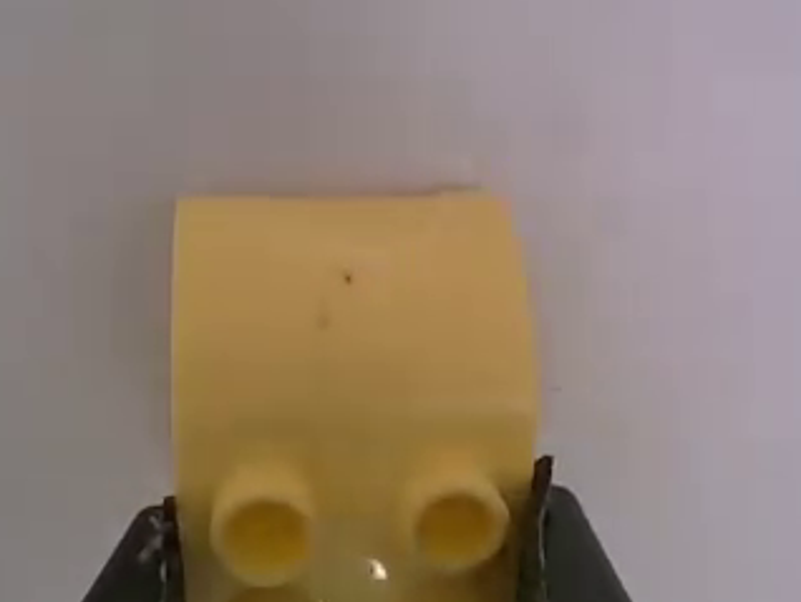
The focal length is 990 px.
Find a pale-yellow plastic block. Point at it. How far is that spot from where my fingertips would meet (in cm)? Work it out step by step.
Where the fingertips would meet: pixel (296, 563), depth ~ 9.5 cm
Pale-yellow plastic block: pixel (356, 361), depth ~ 8.1 cm
Ahead = object depth - fingertip depth = 8.1 - 9.5 = -1.4 cm
Right of the fingertips ~ 0.5 cm
Down from the fingertips ~ -2.2 cm
Straight-line distance = sqrt(ahead**2 + right**2 + down**2) = sqrt((-1.4)**2 + 0.5**2 + (-2.2)**2) = 2.7 cm
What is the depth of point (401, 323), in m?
0.083
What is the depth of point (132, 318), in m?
0.102
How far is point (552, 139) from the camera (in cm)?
9.9
